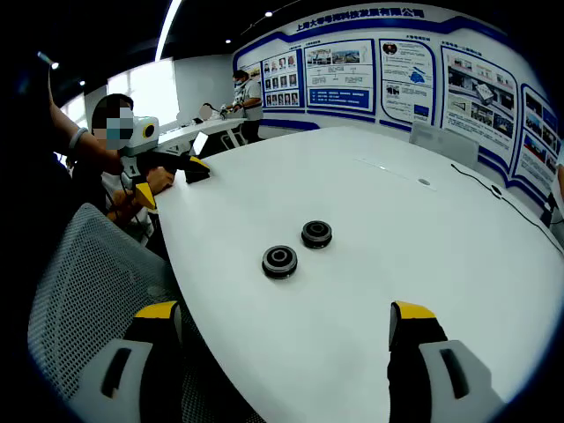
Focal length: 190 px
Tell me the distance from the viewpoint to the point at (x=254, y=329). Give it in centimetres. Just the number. 16.6
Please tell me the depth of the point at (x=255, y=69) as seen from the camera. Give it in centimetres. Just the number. 295.6
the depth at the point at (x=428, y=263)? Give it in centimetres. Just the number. 21.1
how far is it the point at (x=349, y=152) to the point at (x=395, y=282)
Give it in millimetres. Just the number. 536
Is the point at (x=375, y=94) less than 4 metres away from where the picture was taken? yes
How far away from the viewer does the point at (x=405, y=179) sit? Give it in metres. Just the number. 0.439
